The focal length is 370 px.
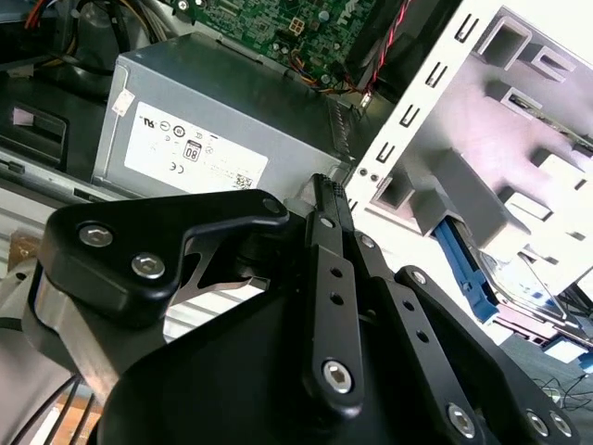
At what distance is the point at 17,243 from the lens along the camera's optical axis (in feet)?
1.454

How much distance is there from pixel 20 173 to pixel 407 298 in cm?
23.0

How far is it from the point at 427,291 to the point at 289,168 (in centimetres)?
12.7

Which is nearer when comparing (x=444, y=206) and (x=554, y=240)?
(x=444, y=206)

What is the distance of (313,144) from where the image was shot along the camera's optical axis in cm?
21.3

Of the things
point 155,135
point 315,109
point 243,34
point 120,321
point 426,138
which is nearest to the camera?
point 120,321

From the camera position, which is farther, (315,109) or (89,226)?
(315,109)

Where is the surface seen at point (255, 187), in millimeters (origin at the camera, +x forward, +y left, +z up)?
(224, 24, 20)

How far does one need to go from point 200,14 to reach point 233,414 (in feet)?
1.054

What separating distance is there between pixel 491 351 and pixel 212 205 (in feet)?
0.268

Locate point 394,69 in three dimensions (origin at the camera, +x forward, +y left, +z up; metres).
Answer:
(0.188, -0.051, 0.077)

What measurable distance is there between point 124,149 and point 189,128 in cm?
4.2

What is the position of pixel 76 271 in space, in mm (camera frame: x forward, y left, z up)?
(69, 41, -10)

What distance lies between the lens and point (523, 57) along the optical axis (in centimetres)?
30.6

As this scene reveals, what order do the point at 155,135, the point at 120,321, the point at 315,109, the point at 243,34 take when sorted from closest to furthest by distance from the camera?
the point at 120,321, the point at 155,135, the point at 315,109, the point at 243,34

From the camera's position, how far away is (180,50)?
0.801 ft

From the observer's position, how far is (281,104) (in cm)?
25.1

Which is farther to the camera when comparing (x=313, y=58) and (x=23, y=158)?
(x=313, y=58)

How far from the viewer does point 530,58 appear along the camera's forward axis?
0.299 metres

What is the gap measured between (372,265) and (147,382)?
72 mm

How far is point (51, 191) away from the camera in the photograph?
219 mm

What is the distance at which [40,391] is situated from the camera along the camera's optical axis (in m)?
0.393

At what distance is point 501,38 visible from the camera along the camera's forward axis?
0.287 m
